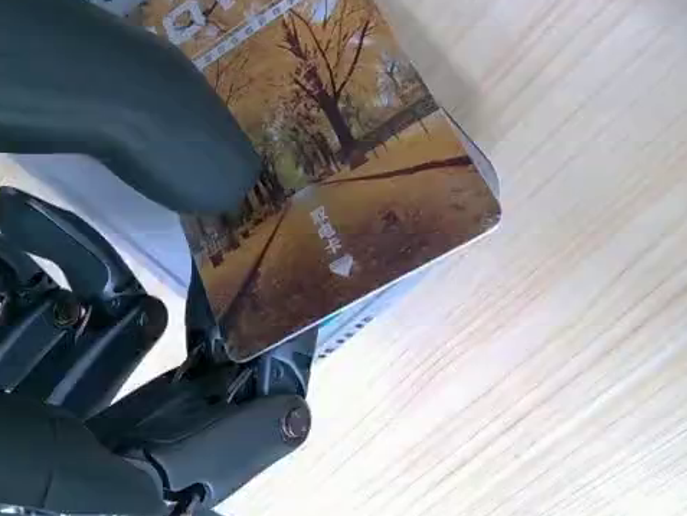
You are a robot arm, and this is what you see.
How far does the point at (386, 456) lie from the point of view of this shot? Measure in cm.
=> 25.5 centimeters
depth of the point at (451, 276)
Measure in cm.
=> 21.5 centimeters
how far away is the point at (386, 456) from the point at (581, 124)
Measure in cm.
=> 14.3 centimeters
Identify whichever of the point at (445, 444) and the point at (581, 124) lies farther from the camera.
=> the point at (445, 444)
